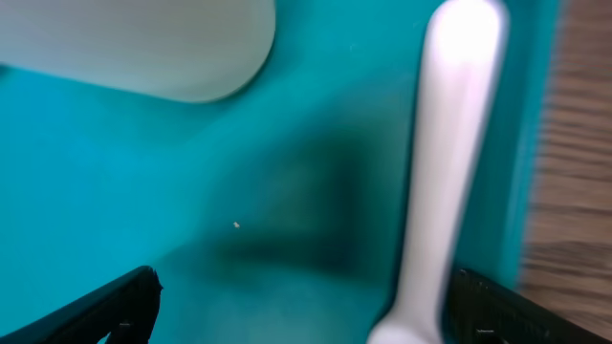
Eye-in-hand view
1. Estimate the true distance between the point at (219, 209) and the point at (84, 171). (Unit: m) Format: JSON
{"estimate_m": 0.061}
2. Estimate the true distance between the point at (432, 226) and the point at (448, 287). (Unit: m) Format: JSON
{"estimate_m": 0.019}
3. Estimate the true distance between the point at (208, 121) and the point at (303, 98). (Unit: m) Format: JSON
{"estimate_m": 0.037}
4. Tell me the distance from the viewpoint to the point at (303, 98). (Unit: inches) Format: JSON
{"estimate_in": 4.4}
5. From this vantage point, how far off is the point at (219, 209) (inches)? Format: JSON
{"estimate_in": 4.6}
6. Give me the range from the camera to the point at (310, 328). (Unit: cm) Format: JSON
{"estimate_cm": 11.1}
